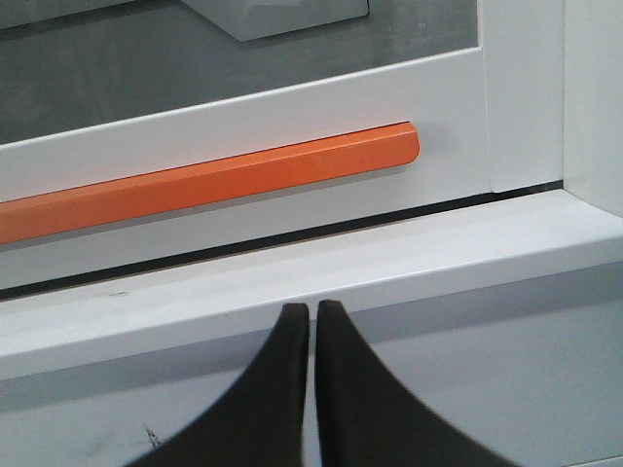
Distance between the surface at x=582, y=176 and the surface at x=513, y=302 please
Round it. 4 in
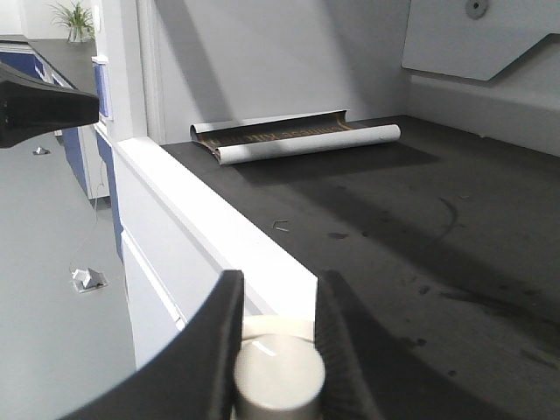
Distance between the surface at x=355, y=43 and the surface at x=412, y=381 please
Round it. 43 in
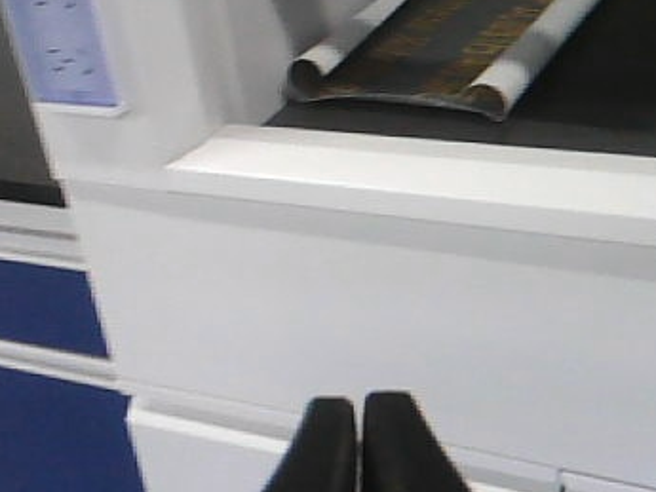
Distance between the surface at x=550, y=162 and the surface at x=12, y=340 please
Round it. 27 in
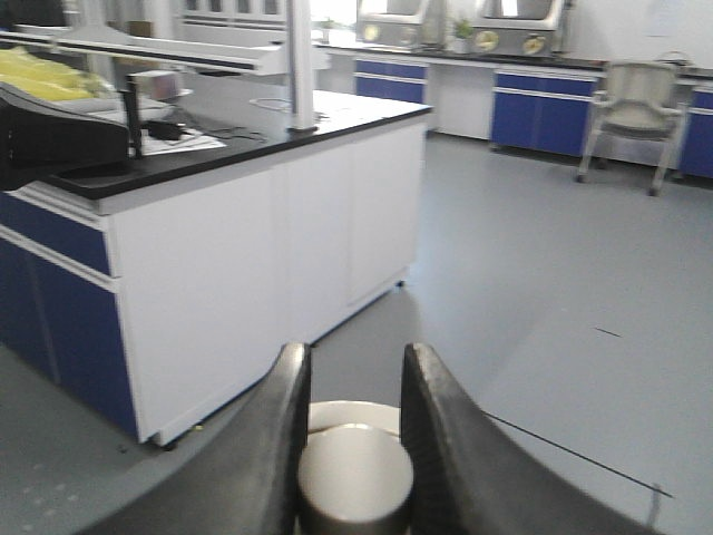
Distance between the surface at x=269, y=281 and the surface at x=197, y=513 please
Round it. 63 in
